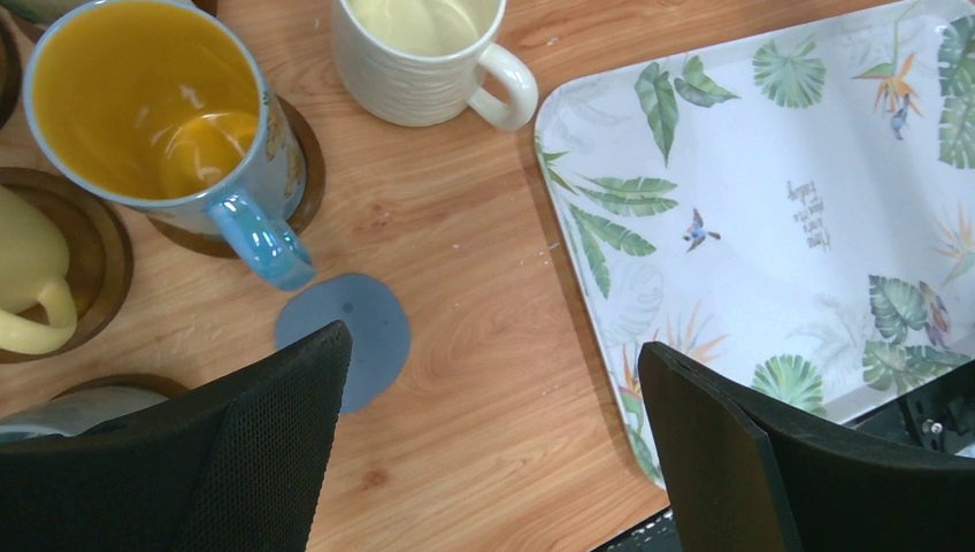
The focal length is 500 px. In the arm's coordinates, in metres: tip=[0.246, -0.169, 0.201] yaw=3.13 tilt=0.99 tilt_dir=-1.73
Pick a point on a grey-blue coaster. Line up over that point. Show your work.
Grey-blue coaster: pixel (353, 299)
Going straight down, the gripper lands at: (433, 335)
Offset right in the image ≈ -0.052 m
Offset up in the image ≈ 0.022 m
Image right, in the arm's axes = (cos(yaw), sin(yaw)) = (cos(3.13), sin(3.13)) = (-1.000, 0.012)
Image up, in the arm's axes = (-sin(yaw), cos(yaw)) = (-0.012, -1.000)
Move = offset right * image right + offset up * image up = -0.052 * (-1.000, 0.012) + 0.022 * (-0.012, -1.000) = (0.052, -0.023) m
Target = tip + move = (0.246, -0.169) + (0.052, -0.023) = (0.298, -0.192) m
Length of the move = sqrt(0.052^2 + (-0.023)^2) = 0.057 m
Lined up before moving (within 0.02 m)? 0.057 >= 0.02, so no
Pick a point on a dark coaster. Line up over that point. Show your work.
Dark coaster: pixel (90, 224)
Going straight down, the gripper lands at: (433, 335)
Offset right in the image ≈ -0.203 m
Offset up in the image ≈ 0.060 m
Image right, in the arm's axes = (cos(yaw), sin(yaw)) = (cos(3.13), sin(3.13)) = (-1.000, 0.012)
Image up, in the arm's axes = (-sin(yaw), cos(yaw)) = (-0.012, -1.000)
Move = offset right * image right + offset up * image up = -0.203 * (-1.000, 0.012) + 0.060 * (-0.012, -1.000) = (0.202, -0.062) m
Target = tip + move = (0.246, -0.169) + (0.202, -0.062) = (0.448, -0.231) m
Length of the move = sqrt(0.202^2 + (-0.062)^2) = 0.211 m
Lined up before moving (within 0.02 m)? 0.211 >= 0.02, so no
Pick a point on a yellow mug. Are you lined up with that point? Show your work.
Yellow mug: pixel (35, 258)
Going straight down, the gripper lands at: (433, 335)
Offset right in the image ≈ -0.200 m
Offset up in the image ≈ 0.034 m
Image right, in the arm's axes = (cos(yaw), sin(yaw)) = (cos(3.13), sin(3.13)) = (-1.000, 0.012)
Image up, in the arm's axes = (-sin(yaw), cos(yaw)) = (-0.012, -1.000)
Move = offset right * image right + offset up * image up = -0.200 * (-1.000, 0.012) + 0.034 * (-0.012, -1.000) = (0.200, -0.036) m
Target = tip + move = (0.246, -0.169) + (0.200, -0.036) = (0.446, -0.205) m
Length of the move = sqrt(0.200^2 + (-0.036)^2) = 0.203 m
Lined up (within 0.02 m)? 0.203 >= 0.02, so no
